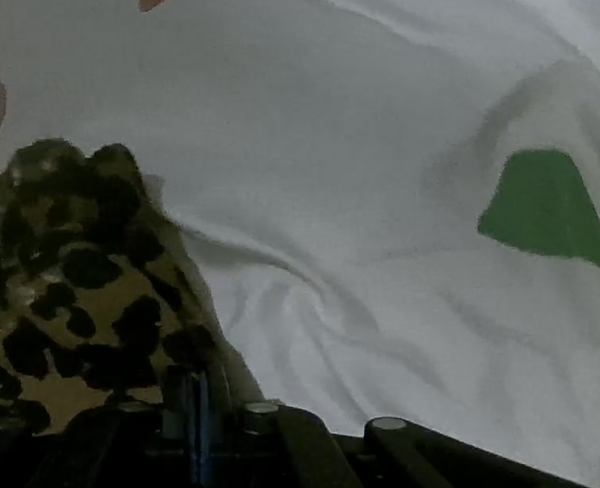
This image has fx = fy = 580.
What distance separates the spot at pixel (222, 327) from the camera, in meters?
Its depth is about 0.211 m.

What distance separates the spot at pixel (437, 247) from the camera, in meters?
Its depth is about 0.201 m.

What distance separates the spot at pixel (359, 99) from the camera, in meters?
Its depth is about 0.236 m.

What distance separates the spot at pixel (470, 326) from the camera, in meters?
Its depth is about 0.185 m.

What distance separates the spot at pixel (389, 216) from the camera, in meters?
Its depth is about 0.211 m.

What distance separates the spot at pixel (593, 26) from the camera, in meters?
Its depth is about 0.212 m.

